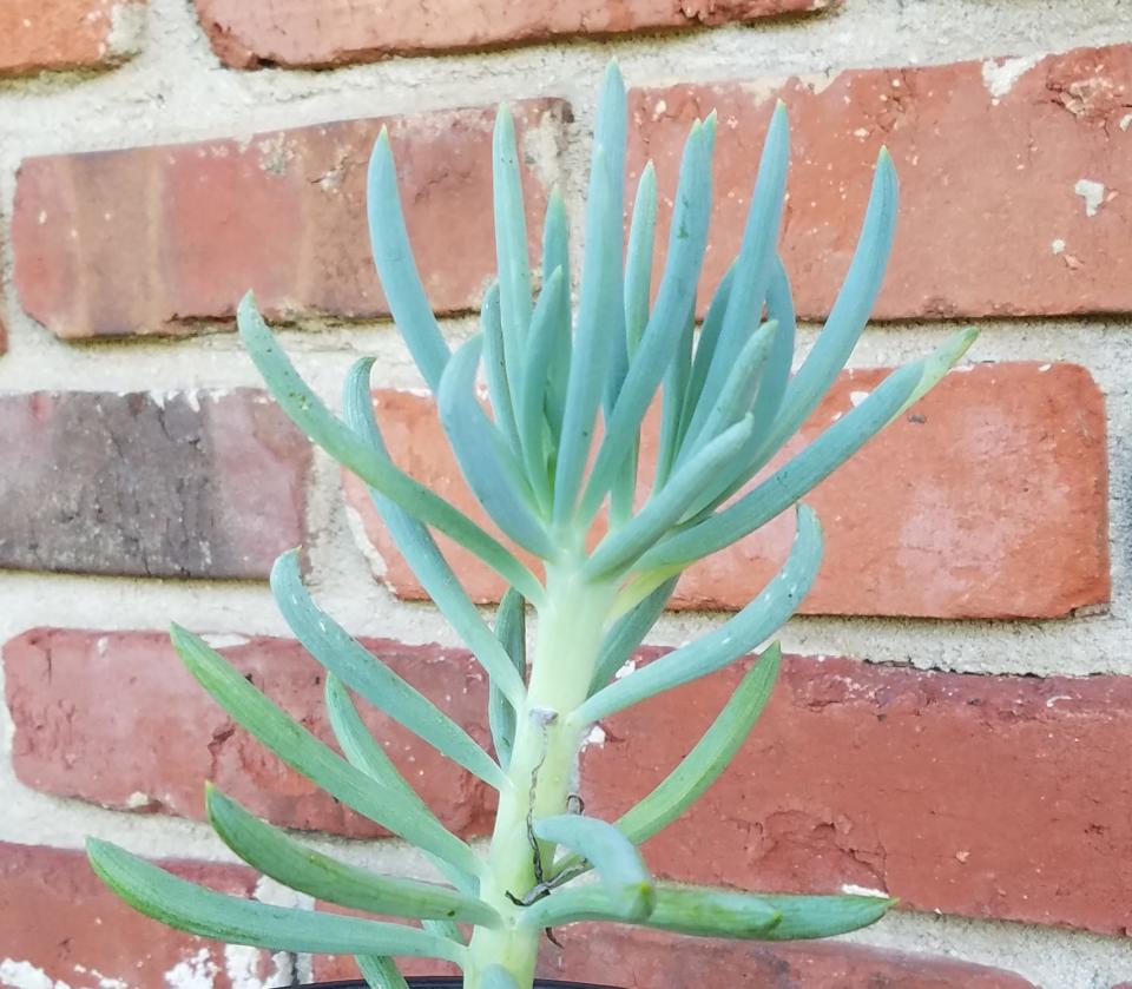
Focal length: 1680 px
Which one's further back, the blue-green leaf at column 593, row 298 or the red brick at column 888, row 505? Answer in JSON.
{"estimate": "red brick"}

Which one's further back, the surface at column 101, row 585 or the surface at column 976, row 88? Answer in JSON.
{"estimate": "surface at column 101, row 585"}

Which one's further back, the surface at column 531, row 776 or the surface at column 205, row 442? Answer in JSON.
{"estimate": "surface at column 205, row 442"}

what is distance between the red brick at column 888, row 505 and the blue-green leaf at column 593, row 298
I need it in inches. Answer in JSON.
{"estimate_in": 7.0}

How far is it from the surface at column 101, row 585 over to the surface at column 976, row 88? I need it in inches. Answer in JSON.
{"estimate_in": 12.0}

